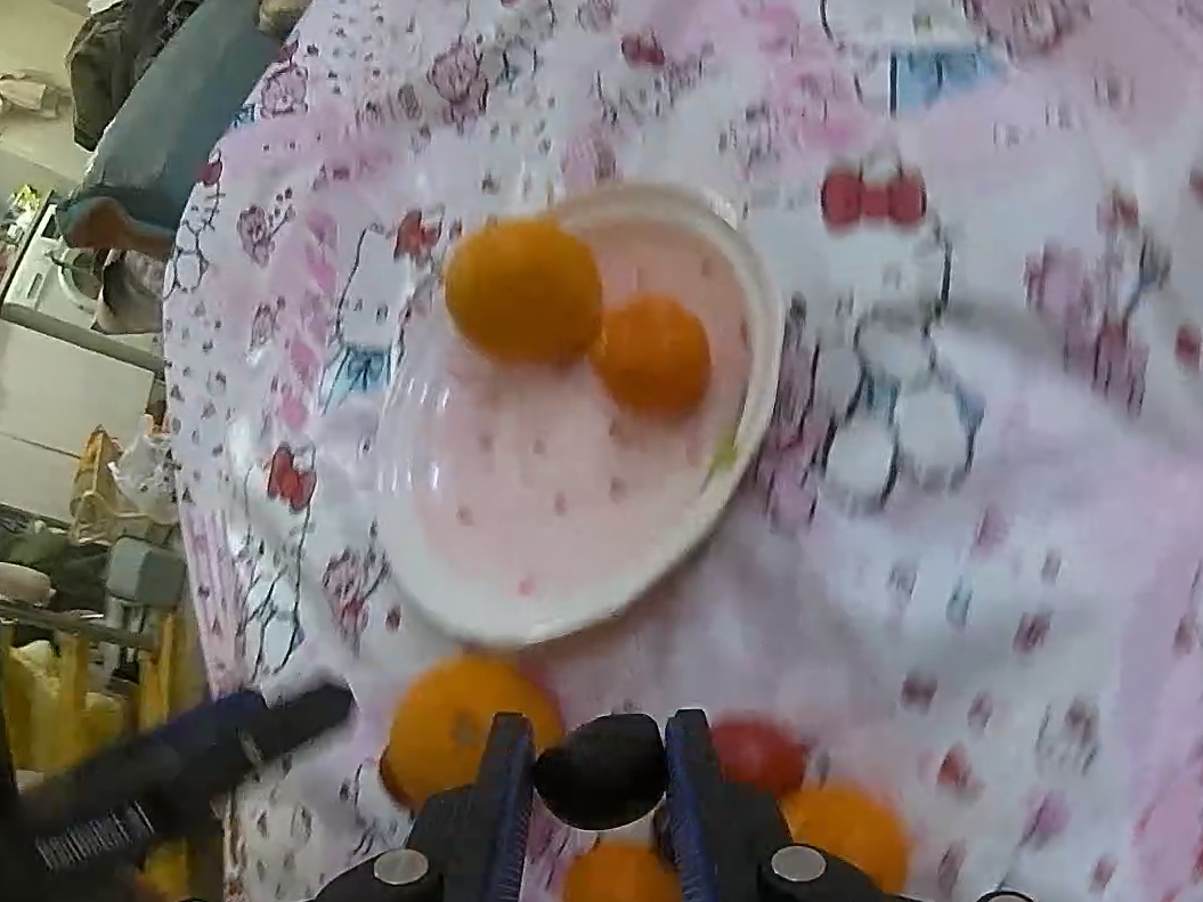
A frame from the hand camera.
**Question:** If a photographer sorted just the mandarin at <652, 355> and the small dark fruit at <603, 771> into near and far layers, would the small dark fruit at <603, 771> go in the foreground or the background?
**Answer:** the foreground

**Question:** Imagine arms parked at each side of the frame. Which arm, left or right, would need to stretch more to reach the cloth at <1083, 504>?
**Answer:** left

